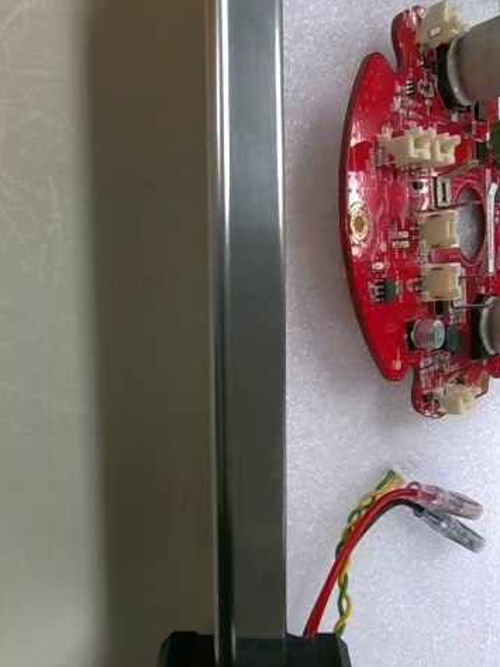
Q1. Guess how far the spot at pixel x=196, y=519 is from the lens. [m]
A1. 0.118 m.

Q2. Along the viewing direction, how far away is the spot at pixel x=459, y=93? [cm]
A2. 13.2 cm.

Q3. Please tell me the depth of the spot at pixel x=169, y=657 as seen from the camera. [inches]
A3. 3.4 in.

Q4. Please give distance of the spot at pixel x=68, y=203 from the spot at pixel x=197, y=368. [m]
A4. 0.041 m.

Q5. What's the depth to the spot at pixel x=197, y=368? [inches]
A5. 4.6 in.

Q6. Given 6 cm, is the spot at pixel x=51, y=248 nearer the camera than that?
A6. No.

